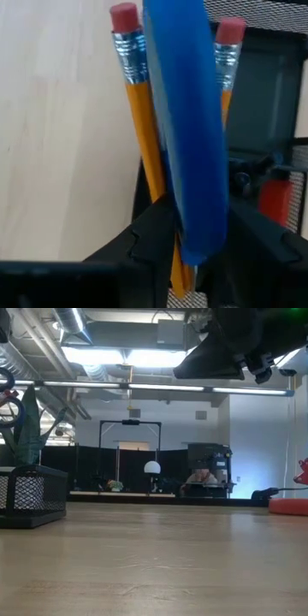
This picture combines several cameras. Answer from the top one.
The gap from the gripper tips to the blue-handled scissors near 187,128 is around 5.8 centimetres.
